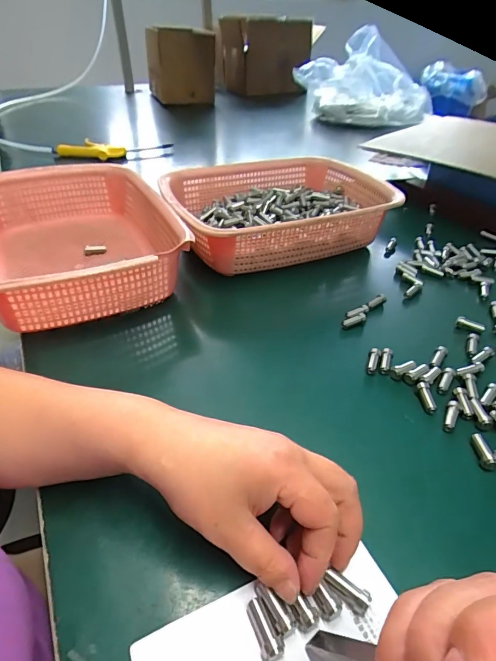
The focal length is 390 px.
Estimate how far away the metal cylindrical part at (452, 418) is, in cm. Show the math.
Endpoints: (454, 400), (448, 432)
Real size: about 2.6 cm
Size in the image = sqrt((454 - 448)^2 + (432 - 400)^2) = 33 px
Distance = focal length * real size / size in the image = 390 * 2.6 / 33 = 30.7 cm
